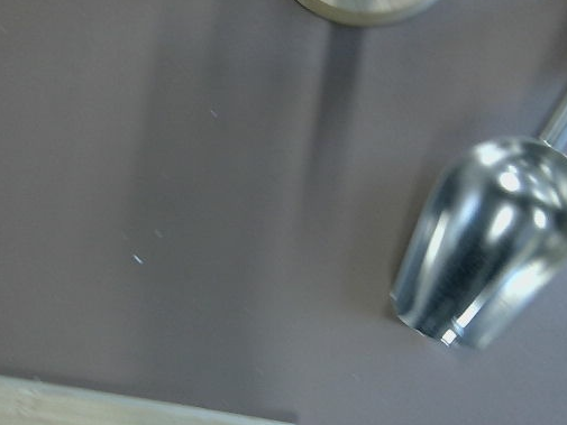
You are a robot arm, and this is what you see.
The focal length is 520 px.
Distance of the spot at 232,326 from the lens, in mm? Digits only.
=> 367
Distance from the spot at 232,326 to the spot at 481,187, in mm? Digits only.
=> 193
What distance separates the spot at 226,305 from the camera, in mm? Digits only.
=> 368
How far does the camera sit from the spot at 481,187, in mm? Digits only.
=> 335
How far from the camera would you say the spot at 393,93 is, in mm? Digits only.
=> 373
Does the gap between the lens and the spot at 223,324 exceed 800 mm?
=> no
does the spot at 555,284 sit further than 200 mm away from the lens
=> yes
